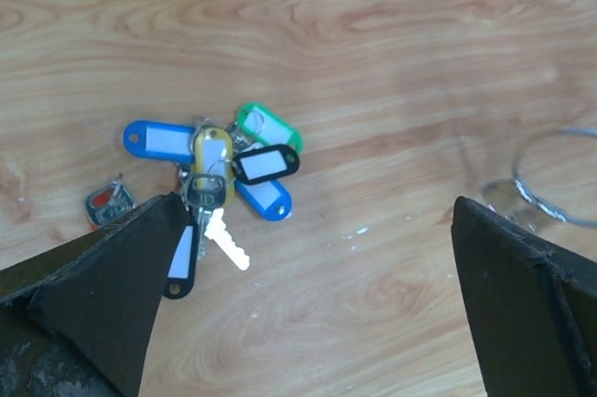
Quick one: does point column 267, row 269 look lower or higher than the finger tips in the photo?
Point column 267, row 269 is lower in the photo.
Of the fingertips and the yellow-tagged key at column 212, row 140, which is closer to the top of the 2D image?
The yellow-tagged key at column 212, row 140 is closer to the top edge than the fingertips.
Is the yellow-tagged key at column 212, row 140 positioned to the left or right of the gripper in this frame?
Looks like left.
